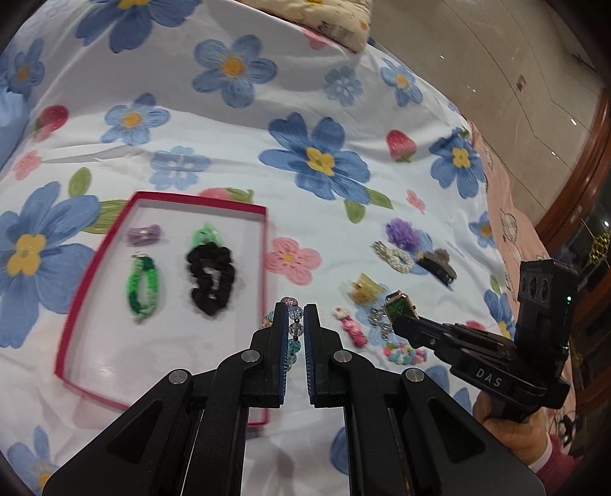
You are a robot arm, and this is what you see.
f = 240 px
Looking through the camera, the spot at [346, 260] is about 35.8 centimeters away.
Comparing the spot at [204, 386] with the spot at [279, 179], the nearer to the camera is the spot at [204, 386].
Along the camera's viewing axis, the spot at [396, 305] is 19.2 centimeters out.
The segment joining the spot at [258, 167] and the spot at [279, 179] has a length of 4.9 centimeters.
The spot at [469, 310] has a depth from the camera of 38.6 centimeters.
